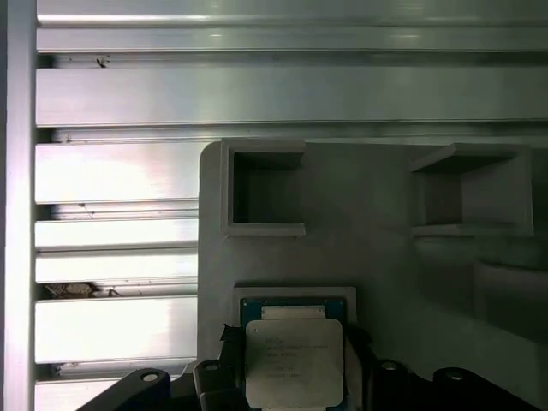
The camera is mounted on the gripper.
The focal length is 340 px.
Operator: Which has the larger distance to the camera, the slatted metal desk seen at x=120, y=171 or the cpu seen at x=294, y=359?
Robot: The slatted metal desk
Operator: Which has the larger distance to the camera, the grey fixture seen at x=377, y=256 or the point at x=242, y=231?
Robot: The grey fixture seen at x=377, y=256
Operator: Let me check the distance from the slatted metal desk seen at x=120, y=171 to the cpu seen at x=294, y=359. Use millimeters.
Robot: 125 millimeters
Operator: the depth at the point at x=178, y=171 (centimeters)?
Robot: 17.5 centimeters
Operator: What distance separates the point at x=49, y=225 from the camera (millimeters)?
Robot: 172 millimeters
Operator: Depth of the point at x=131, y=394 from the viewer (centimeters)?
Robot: 9.2 centimeters
